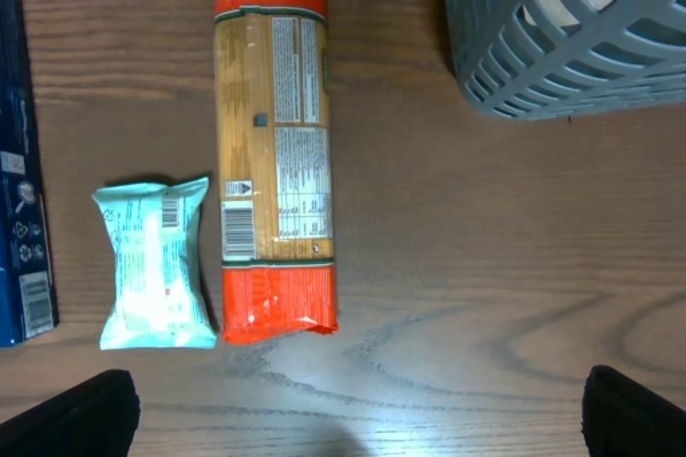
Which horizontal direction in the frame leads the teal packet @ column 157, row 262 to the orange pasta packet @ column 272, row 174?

right

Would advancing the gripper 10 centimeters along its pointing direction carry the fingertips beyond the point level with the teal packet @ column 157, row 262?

no

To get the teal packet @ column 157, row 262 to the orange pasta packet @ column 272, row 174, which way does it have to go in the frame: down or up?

up

